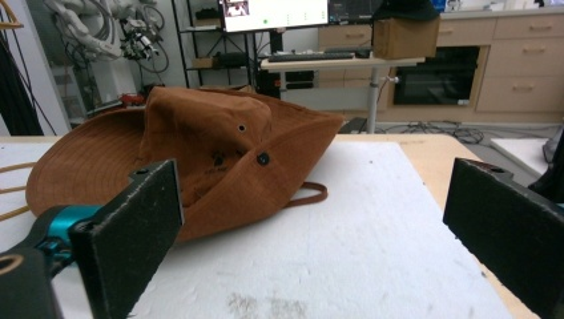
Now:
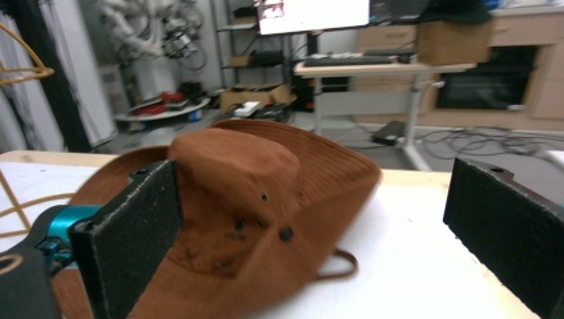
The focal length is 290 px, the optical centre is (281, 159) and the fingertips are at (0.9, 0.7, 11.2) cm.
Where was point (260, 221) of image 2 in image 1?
[238, 150]
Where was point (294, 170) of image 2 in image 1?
[267, 113]
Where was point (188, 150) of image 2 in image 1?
[167, 94]
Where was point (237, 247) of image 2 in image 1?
[217, 177]
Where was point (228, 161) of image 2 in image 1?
[206, 101]
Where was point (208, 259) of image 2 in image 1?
[190, 192]
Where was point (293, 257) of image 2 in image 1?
[270, 177]
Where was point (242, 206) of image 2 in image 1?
[222, 136]
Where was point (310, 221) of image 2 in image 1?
[284, 149]
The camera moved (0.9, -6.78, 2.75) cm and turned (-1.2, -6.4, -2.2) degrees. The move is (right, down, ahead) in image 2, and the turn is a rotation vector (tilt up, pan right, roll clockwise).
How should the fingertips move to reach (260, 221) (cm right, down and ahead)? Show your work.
Same point in image 1: (238, 150)
Lens distortion: small
With the camera's turn undone = (238, 150) rotated by (1.2, 6.4, 2.2) degrees = (271, 143)
Shift in y = 143 - 221 = -78 px
Pixels from centre = 143 - 159 = -16 px
Depth = (focal length × move down - pixels from centre × move ahead) / shift = (290 × (-6.78) - (-16) × 2.75) / (-78) = (-1966.2 - (-44)) / (-78) = -1922.2 / (-78) = 24.6 cm
Right of the camera = (x - centre x) × depth / focal length = (260 - 281) × 24.6 / 290 = -1.8 cm
Down from the camera = (y - centre y) × depth / focal length = (221 - 159) × 24.6 / 290 = 5.3 cm
From the fingertips = (right, down, depth) - fingertips = (-1.8, 5.3, 24.6) - (0.9, 0.7, 11.2) = (-2.7, 4.6, 13.4) cm
Between the fingers? no
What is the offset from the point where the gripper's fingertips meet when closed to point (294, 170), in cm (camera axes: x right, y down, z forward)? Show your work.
Same point in image 1: (267, 113)
Lens distortion: small
With the camera's turn undone = (267, 113) rotated by (1.2, 6.4, 2.2) degrees = (301, 107)
Shift in y = 107 - 170 = -63 px
Pixels from centre = 107 - 159 = -52 px
Depth = (focal length × move down - pixels from centre × move ahead) / shift = (290 × (-6.78) - (-52) × 2.75) / (-63) = (-1966.2 - (-143)) / (-63) = -1823.2 / (-63) = 28.9 cm
Right of the camera = (x - centre x) × depth / focal length = (294 - 281) × 28.9 / 290 = 1.3 cm
Down from the camera = (y - centre y) × depth / focal length = (170 - 159) × 28.9 / 290 = 1.1 cm
From the fingertips = (right, down, depth) - fingertips = (1.3, 1.1, 28.9) - (0.9, 0.7, 11.2) = (0.4, 0.4, 17.7) cm
Between the fingers? no
